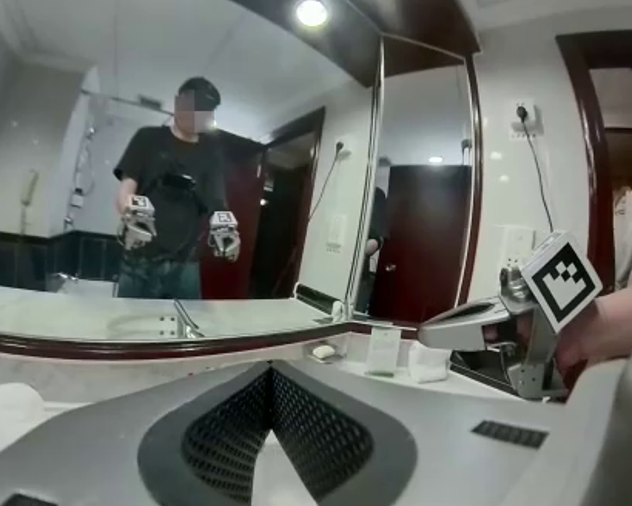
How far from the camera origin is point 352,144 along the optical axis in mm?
1130

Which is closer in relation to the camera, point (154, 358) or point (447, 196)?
point (154, 358)

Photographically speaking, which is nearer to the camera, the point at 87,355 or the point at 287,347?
the point at 87,355

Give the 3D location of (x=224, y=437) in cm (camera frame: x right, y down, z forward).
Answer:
(-3.0, 6.8, 6.8)

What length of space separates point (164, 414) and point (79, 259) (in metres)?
2.533

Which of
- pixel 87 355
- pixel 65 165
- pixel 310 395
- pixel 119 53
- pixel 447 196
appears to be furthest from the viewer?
pixel 447 196

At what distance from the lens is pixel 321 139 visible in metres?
1.308

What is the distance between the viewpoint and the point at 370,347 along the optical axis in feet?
2.182

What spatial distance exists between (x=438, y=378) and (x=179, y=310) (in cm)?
76.9

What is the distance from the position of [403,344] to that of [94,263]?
2.500m

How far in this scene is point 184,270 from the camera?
3.098ft

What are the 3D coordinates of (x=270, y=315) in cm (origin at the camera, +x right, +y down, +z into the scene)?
(-19.2, 27.5, 97.9)

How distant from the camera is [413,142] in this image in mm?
1684

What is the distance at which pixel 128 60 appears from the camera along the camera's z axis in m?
0.913

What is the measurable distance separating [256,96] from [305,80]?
1.355 feet

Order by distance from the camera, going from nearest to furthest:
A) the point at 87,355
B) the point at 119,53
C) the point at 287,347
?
the point at 87,355, the point at 287,347, the point at 119,53

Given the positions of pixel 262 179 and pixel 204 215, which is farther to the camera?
pixel 262 179

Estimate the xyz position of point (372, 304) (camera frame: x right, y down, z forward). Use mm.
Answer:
(517, 468, 2117)

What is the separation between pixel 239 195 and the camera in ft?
5.759

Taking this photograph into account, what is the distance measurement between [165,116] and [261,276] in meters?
1.684

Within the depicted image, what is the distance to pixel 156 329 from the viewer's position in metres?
0.599

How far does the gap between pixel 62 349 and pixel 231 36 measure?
1.495 m

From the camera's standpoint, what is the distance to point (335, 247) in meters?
1.161
